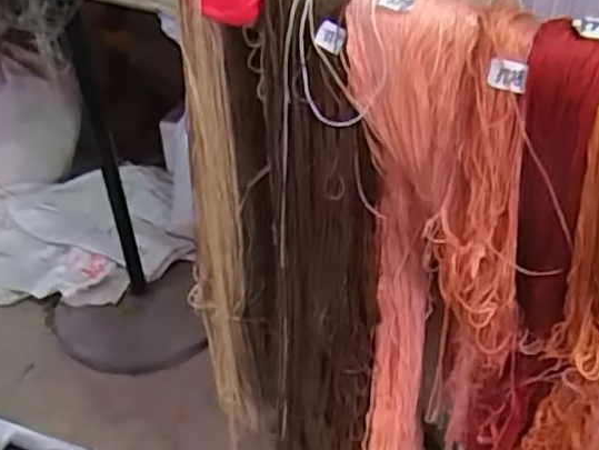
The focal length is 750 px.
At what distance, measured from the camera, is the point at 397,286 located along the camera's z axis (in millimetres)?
716

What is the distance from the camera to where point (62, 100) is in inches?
80.95

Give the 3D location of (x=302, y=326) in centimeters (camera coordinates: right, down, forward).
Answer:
(0.3, 10.0, 73.2)

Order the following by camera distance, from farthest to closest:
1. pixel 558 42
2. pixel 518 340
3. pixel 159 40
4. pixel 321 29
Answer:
pixel 159 40
pixel 518 340
pixel 321 29
pixel 558 42

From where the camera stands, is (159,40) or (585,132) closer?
(585,132)

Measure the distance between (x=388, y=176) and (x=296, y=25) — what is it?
0.511 feet

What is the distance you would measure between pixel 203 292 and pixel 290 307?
119 mm

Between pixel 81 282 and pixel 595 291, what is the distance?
1521mm

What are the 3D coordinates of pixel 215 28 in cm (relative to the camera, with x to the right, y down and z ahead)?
(-7.0, -16.1, 64.3)

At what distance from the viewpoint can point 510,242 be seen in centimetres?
55.1

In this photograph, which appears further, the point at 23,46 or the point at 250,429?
the point at 23,46

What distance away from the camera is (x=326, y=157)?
0.61 metres

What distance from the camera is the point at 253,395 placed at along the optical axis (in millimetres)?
868

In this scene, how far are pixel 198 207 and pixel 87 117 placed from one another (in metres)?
1.39

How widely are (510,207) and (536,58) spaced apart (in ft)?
0.35

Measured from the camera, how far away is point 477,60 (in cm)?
50.3

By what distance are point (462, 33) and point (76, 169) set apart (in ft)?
5.62

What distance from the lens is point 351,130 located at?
588 mm

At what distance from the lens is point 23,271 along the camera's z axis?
6.457 ft

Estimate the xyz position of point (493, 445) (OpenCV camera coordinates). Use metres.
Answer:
(0.188, 0.213, 0.707)

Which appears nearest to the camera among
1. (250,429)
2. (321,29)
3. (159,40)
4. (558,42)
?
(558,42)

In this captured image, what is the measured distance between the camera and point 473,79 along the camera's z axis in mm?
510

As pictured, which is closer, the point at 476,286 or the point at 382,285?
the point at 476,286
